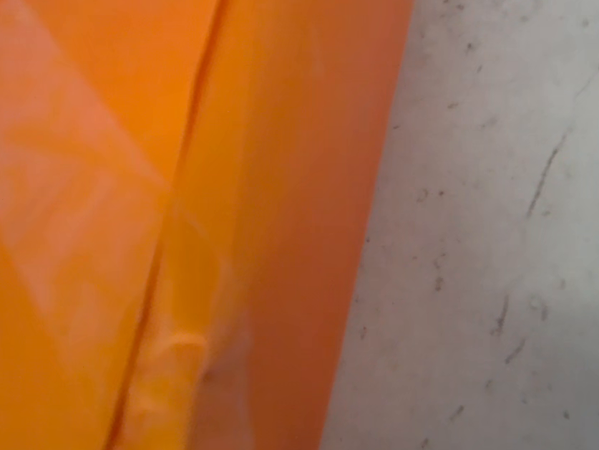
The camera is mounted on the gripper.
How far is the surface at (x=111, y=362) to the surface at (x=597, y=367) in inches? No need to be exact. -> 4
how far away is the surface at (x=350, y=312) from the camera in this shot
Use inches. No need to be exact. -> 5
Say the depth of the surface at (x=542, y=340). Use inches. No need to be exact. -> 4
Depth to the surface at (x=508, y=125), please. Use inches. No need to be exact. -> 5
The surface at (x=368, y=344): less than 8 inches from camera? -> yes
Estimate the real-world distance between the surface at (x=508, y=125) and the surface at (x=137, y=107). Use inches. No need to be exact. -> 4
Looking at this photo, what's the depth of the surface at (x=597, y=367) in inches? No need to be exact. -> 4
please estimate depth for the surface at (x=137, y=107)
Use inches. No need to be exact. -> 3
